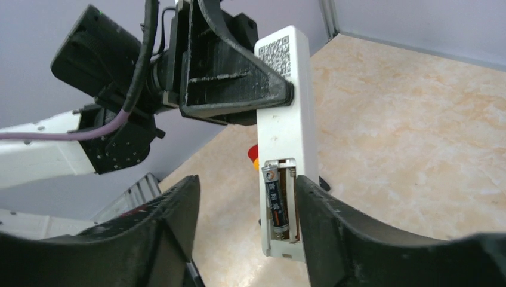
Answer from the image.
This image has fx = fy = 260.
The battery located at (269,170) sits 16.3 centimeters from the camera.
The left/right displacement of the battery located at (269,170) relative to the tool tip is 1.4 centimeters right.
